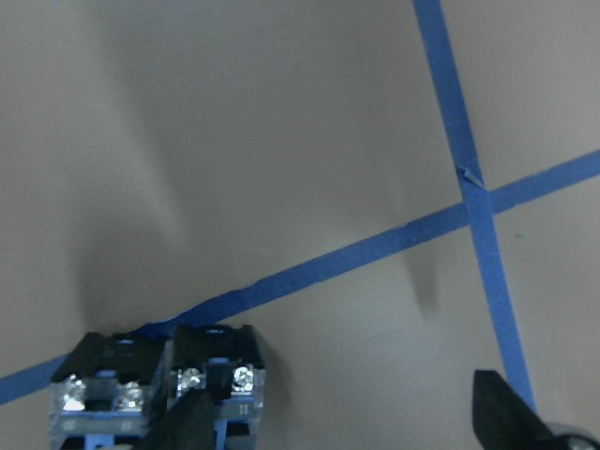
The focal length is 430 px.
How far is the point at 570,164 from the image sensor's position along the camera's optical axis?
175mm

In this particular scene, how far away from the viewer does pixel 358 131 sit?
0.163 metres

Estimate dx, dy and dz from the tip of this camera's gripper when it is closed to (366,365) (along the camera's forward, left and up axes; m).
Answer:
(0.021, -0.014, 0.000)

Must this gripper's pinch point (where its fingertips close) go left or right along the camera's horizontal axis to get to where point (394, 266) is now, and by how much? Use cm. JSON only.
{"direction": "right", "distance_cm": 2.4}

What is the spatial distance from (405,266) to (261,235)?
2.34 inches

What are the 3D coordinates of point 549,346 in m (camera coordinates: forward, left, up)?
(0.191, -0.109, -0.053)

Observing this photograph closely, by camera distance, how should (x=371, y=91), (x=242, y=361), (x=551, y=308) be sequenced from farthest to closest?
(x=551, y=308), (x=371, y=91), (x=242, y=361)

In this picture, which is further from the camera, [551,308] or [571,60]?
[551,308]

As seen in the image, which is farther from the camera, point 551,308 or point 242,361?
point 551,308

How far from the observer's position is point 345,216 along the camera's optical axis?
16.8 cm

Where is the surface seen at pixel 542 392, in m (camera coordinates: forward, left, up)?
(0.195, -0.108, -0.075)

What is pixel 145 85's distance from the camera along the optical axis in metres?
0.151

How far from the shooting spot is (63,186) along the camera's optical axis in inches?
6.06

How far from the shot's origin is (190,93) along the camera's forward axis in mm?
153

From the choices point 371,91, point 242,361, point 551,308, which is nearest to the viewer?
point 242,361

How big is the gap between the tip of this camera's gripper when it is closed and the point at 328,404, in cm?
2.8

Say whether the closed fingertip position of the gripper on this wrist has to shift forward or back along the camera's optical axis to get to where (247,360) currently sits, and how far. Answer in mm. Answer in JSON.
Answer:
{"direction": "back", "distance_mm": 19}

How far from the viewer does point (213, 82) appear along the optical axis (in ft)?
0.503

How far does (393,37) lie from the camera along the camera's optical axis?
15.8 cm

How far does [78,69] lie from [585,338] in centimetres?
23.1

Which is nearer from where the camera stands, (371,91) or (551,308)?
(371,91)

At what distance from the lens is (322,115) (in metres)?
0.160

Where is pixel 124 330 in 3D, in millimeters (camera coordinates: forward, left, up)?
(166, 68, -40)

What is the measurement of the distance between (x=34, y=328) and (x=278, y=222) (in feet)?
0.327

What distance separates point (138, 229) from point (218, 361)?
0.058 m

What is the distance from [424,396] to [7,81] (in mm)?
199

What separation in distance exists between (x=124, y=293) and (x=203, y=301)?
3.0 cm
